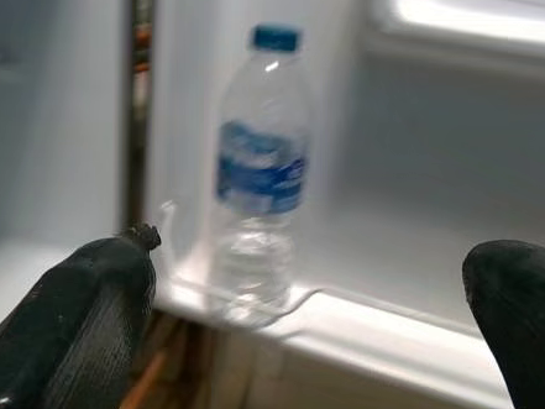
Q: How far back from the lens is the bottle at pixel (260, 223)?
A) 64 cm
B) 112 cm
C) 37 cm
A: C) 37 cm
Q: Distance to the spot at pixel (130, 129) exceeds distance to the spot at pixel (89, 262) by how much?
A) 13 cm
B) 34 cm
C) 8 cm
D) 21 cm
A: B) 34 cm
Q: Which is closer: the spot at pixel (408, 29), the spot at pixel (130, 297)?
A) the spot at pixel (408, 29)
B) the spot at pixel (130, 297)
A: B) the spot at pixel (130, 297)
